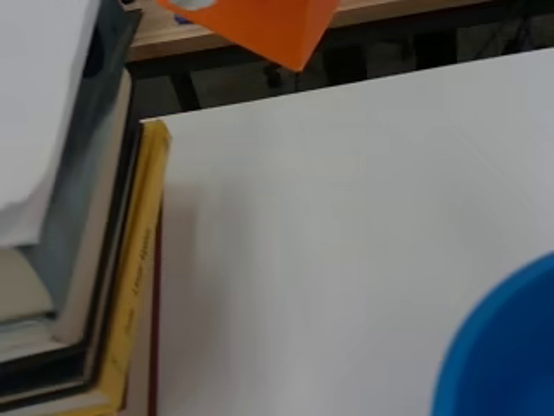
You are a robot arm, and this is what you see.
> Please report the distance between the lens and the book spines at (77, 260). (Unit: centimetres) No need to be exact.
21 cm
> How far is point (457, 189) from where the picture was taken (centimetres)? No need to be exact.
37 cm
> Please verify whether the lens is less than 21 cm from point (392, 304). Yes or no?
No
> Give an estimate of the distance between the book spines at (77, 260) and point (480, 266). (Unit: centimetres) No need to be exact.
23 cm
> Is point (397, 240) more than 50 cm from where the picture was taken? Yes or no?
No
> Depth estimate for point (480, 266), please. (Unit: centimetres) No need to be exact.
32 cm
